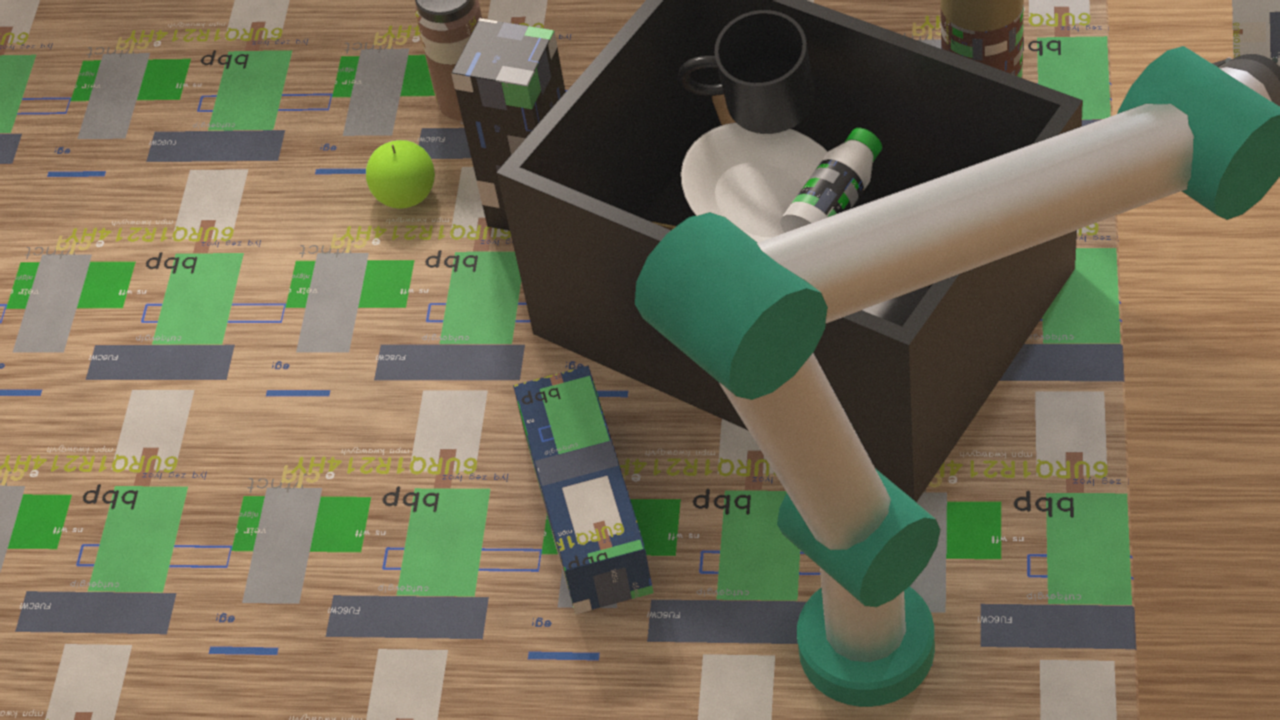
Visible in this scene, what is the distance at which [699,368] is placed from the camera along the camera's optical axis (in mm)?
2172

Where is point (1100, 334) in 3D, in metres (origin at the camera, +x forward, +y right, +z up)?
(2.227, 0.411, 0.023)

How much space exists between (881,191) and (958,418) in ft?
0.934

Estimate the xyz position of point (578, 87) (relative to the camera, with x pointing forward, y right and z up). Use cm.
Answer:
(217.9, -5.4, 23.8)

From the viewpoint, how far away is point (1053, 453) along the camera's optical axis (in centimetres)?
215.2

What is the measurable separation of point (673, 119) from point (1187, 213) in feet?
3.703

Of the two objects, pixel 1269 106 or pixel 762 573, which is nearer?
pixel 1269 106

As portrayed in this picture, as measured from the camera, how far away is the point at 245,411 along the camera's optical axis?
2.277 m

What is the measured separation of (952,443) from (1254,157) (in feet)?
1.769

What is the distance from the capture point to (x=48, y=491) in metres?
2.244

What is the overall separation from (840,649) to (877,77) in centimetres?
53.1

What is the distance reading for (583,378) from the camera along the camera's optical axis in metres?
2.172

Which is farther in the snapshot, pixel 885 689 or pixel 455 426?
pixel 455 426

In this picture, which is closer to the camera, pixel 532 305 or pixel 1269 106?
pixel 1269 106

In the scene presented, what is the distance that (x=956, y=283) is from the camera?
200.5cm

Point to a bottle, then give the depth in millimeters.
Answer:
(834, 181), 2135 millimeters

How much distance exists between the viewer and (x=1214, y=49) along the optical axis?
3.423 m

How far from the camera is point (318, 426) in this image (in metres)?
2.257
